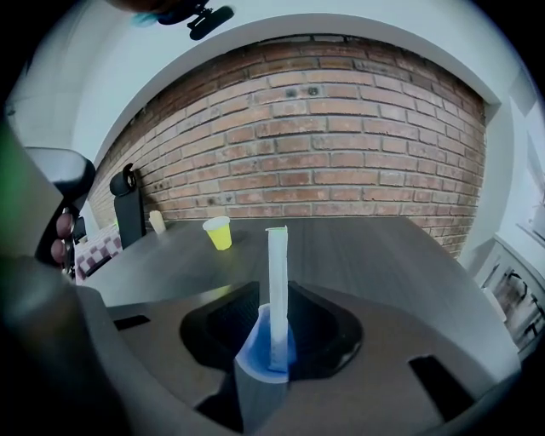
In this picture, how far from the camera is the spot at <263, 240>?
Around 36.5 centimeters.
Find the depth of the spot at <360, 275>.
Around 21.3 centimeters.
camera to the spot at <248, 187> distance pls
Around 46.4 centimeters.
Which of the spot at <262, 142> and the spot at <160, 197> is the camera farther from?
The spot at <160, 197>.
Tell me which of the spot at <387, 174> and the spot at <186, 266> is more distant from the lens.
The spot at <387, 174>.
